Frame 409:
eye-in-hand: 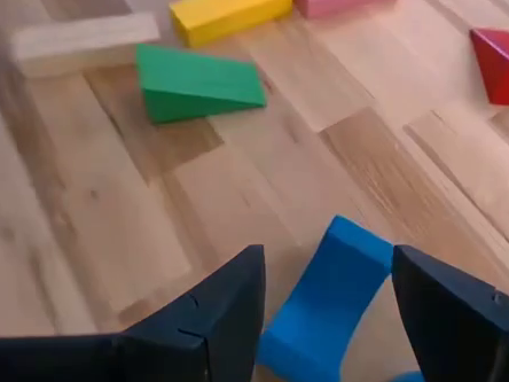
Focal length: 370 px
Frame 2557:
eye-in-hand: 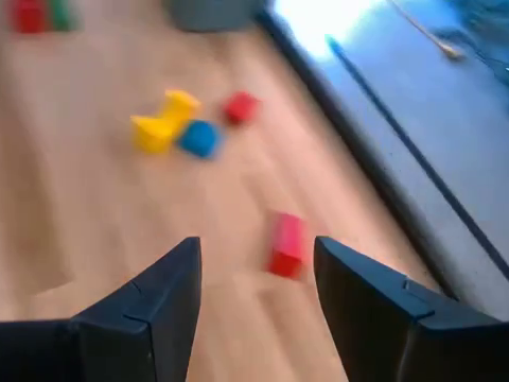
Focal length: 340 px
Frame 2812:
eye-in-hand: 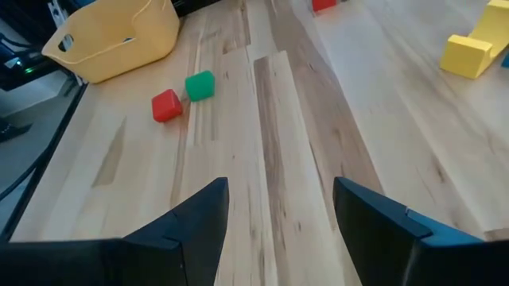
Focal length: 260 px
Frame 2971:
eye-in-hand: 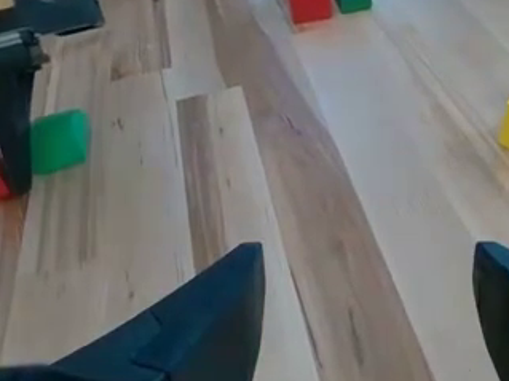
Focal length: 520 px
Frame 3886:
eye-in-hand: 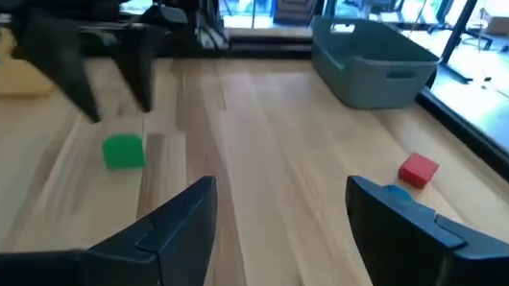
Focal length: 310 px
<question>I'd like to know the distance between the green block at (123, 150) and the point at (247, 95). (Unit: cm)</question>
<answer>Roughly 21.1 cm</answer>
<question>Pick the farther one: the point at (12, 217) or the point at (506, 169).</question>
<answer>The point at (506, 169)</answer>
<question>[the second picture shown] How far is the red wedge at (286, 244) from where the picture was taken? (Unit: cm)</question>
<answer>Roughly 31.0 cm</answer>
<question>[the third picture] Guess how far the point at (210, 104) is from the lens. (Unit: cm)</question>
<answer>Roughly 31.4 cm</answer>
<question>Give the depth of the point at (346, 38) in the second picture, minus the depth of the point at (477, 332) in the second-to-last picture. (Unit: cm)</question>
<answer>200.1 cm</answer>
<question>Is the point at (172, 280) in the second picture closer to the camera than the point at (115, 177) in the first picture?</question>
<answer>Yes</answer>
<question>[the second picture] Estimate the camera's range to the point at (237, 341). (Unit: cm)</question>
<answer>Roughly 27.3 cm</answer>
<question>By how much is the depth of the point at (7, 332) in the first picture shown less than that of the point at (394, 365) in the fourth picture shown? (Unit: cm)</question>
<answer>4.9 cm</answer>
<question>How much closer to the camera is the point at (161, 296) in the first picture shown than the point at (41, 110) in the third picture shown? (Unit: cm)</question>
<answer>238.2 cm</answer>
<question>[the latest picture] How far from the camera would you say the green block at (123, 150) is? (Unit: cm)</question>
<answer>Roughly 30.9 cm</answer>
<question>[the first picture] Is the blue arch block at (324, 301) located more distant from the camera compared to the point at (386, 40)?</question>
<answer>No</answer>
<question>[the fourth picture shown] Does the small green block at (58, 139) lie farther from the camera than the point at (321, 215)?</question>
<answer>Yes</answer>
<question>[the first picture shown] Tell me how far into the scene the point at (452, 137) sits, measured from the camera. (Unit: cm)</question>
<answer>Roughly 19.7 cm</answer>
